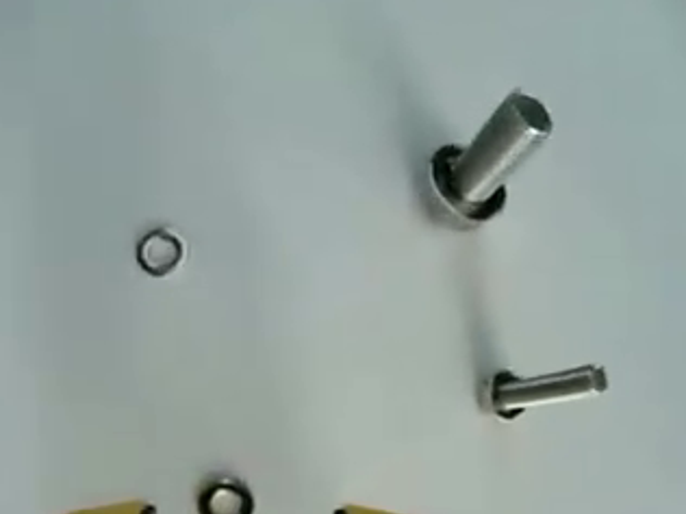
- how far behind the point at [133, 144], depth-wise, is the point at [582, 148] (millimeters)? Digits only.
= 66
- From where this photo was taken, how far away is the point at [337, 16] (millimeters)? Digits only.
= 230
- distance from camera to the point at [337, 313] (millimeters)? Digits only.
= 167
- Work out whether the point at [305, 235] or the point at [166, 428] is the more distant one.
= point at [305, 235]
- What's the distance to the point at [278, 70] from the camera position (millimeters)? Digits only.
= 205
